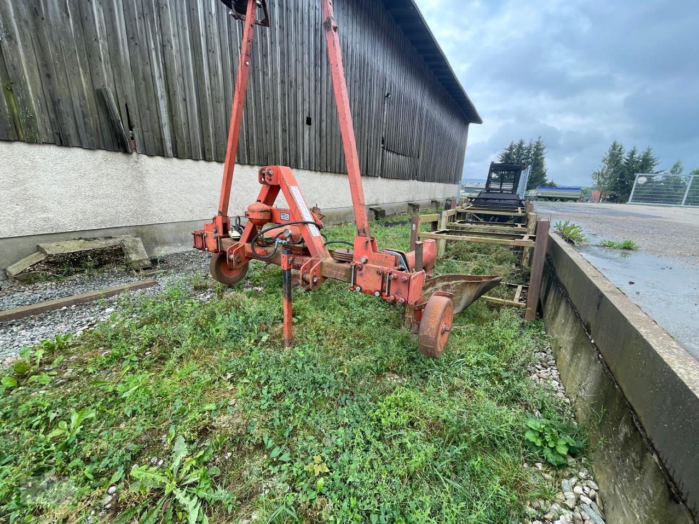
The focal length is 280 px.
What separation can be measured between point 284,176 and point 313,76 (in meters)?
6.99

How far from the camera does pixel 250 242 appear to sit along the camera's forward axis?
316 cm

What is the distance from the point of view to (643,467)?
131 centimetres

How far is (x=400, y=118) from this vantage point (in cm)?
1365

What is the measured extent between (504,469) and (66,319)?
4.06 meters

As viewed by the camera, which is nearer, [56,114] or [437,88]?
[56,114]

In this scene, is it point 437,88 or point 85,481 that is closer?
point 85,481

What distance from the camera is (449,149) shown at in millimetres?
22039

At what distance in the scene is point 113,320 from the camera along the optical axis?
284 cm

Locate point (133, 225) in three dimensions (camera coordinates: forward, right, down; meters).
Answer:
(4.92, -3.72, -0.64)

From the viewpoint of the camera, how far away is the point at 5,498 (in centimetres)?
136

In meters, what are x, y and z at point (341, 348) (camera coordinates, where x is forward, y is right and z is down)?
(2.74, -0.07, 0.83)

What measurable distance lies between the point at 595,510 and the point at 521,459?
0.35m

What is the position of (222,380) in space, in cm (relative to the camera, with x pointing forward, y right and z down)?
(225, -100, 94)

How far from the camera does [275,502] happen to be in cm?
146

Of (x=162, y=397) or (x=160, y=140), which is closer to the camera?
(x=162, y=397)

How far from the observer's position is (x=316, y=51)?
827 cm

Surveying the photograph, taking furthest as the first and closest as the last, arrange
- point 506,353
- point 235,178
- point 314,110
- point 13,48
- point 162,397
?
1. point 314,110
2. point 235,178
3. point 13,48
4. point 506,353
5. point 162,397

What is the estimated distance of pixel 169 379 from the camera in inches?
86.3

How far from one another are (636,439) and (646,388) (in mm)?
258

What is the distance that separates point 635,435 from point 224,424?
231cm

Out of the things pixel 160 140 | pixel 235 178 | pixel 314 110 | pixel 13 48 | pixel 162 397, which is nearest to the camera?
pixel 162 397

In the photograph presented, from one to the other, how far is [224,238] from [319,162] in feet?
20.3
